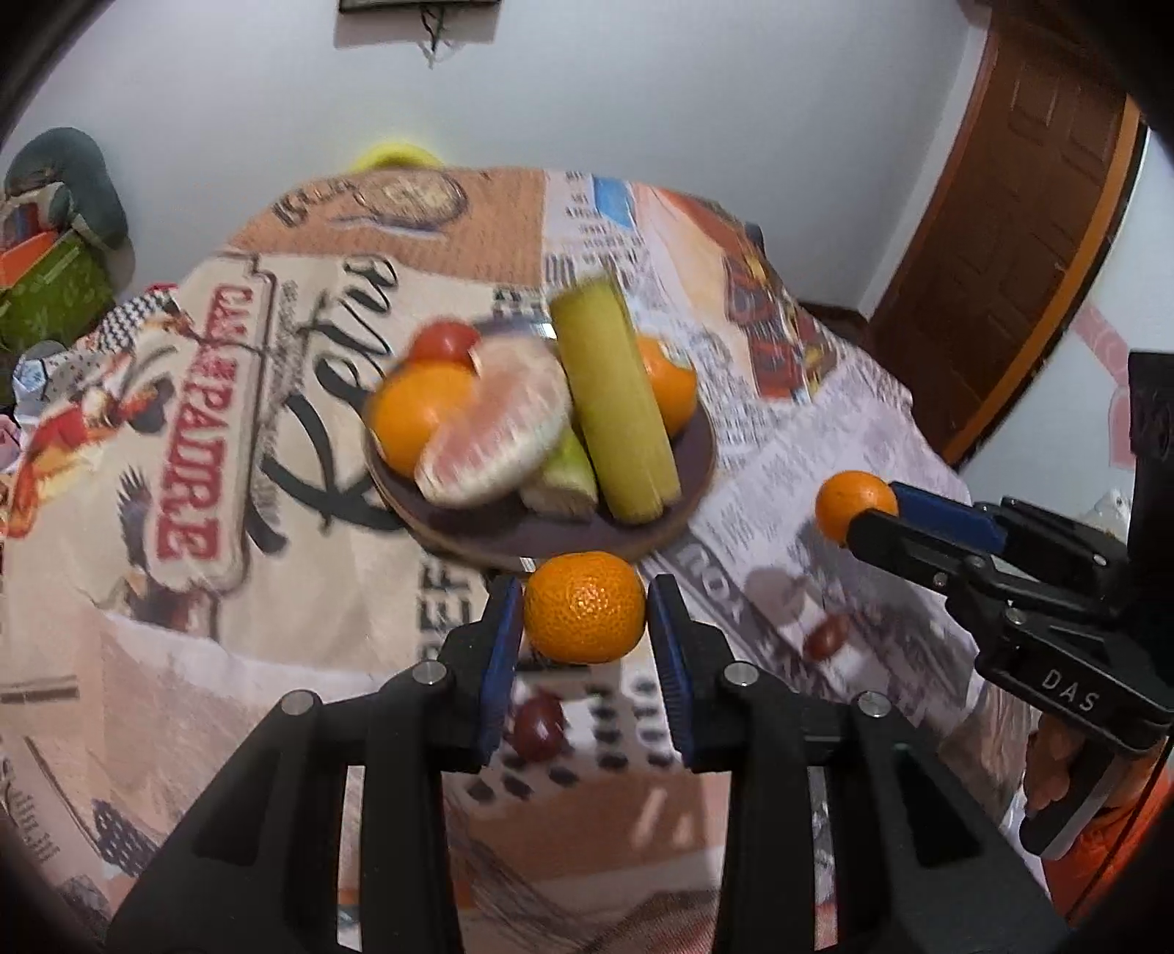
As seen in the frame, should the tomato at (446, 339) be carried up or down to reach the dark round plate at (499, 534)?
Down
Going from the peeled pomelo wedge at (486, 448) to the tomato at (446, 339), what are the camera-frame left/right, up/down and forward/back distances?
1.4in left / 2.4in up / 2.2in forward
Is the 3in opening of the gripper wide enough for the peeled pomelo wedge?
Yes
